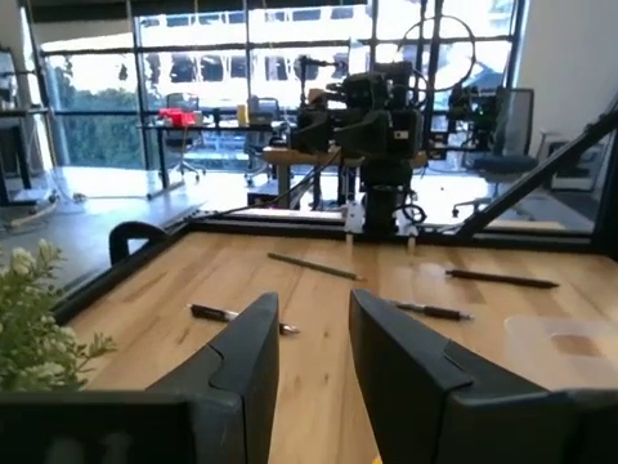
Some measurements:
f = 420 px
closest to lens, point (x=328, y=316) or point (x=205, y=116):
Point (x=328, y=316)
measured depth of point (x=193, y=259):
0.662 m
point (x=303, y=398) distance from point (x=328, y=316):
0.147 m
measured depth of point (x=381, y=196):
0.740 m
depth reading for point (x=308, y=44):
3.792 m
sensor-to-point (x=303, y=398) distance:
0.363 m
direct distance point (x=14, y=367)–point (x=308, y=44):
4.031 m
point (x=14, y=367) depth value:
0.161 m
